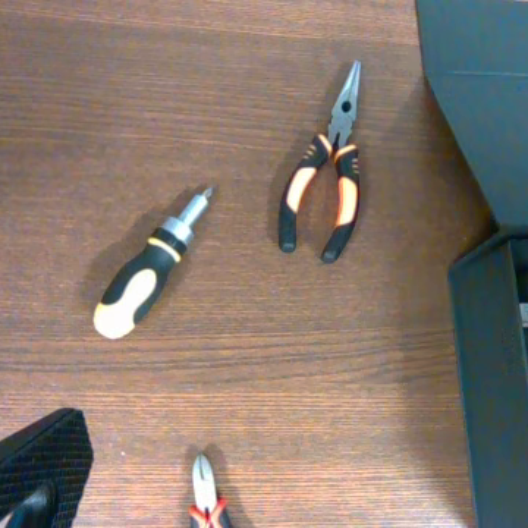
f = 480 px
To swap the long-nose pliers near (x=348, y=187) and the black-and-yellow screwdriver near (x=145, y=267), which way should someone at the camera slide the long-nose pliers near (x=348, y=187), left or right?
Left
If this photo were rotated 90 degrees counterclockwise, would the black-and-yellow screwdriver near (x=145, y=267) be above or below the long-nose pliers near (x=348, y=187)?
Below
